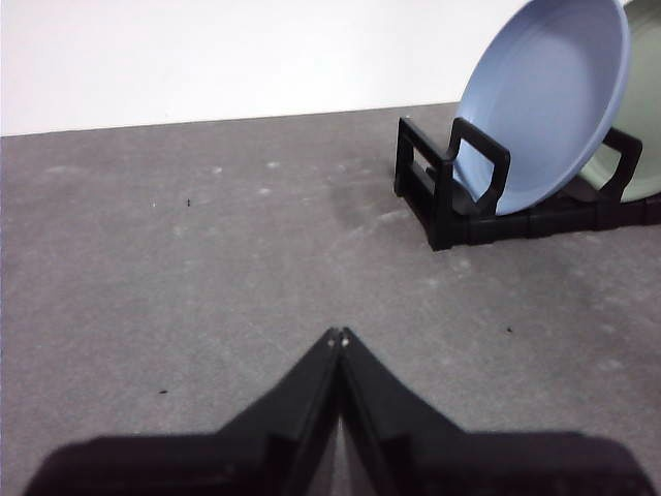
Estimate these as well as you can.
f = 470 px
Can you tell how far the blue plate near <547, 103> is from the camera in metres? Format: JSON
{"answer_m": 0.404}
Say the depth of the spot at <24, 204>. Measure in metres. Format: JSON
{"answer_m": 0.466}
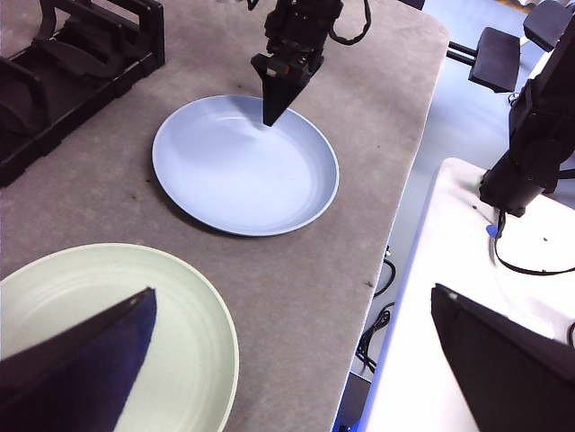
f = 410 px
Can you tell how far the rack near <63, 72> is from the camera in metres? Format: JSON
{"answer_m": 0.465}
Say the depth of the green plate near <90, 297>. Measure in metres. Format: JSON
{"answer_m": 0.337}
